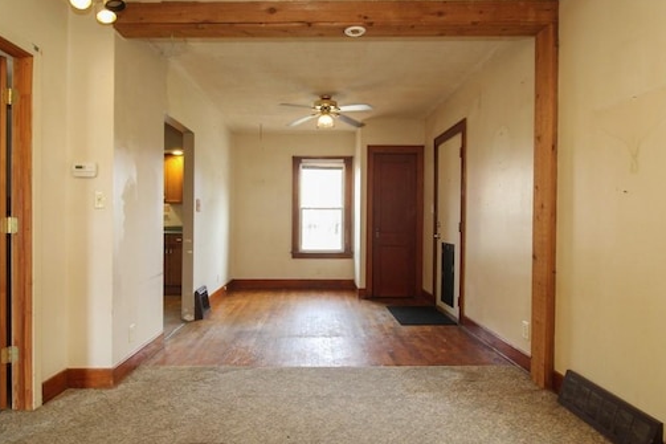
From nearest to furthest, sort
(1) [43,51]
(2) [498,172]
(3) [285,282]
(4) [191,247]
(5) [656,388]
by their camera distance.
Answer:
(5) [656,388] → (1) [43,51] → (2) [498,172] → (4) [191,247] → (3) [285,282]

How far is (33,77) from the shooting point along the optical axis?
236 cm

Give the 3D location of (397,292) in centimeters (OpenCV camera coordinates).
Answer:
(96, 106, 617)

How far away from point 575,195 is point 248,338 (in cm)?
296

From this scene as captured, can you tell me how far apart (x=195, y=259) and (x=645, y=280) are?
13.5 ft

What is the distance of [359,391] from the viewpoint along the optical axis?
269 centimetres

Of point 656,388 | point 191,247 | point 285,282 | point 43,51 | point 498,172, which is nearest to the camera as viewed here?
point 656,388

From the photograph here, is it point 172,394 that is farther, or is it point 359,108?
point 359,108

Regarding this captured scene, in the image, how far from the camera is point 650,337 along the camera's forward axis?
80.6 inches

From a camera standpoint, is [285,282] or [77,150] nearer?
[77,150]

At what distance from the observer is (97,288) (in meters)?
2.66

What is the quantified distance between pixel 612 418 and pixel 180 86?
4.32 metres

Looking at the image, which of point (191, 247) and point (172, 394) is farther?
point (191, 247)

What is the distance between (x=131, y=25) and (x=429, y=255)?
4.52m

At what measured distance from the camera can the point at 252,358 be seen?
3314mm

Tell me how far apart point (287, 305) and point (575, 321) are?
371cm

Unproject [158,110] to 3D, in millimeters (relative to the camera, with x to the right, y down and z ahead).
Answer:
(-1530, -965, 3515)

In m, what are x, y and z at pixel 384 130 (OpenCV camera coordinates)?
(0.75, -1.35, 6.18)

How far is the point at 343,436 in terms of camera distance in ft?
6.93

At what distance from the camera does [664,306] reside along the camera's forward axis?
77.8 inches

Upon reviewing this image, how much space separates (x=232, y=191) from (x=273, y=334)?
3.61 metres

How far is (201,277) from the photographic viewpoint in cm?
501

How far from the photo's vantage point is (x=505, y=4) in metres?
2.81
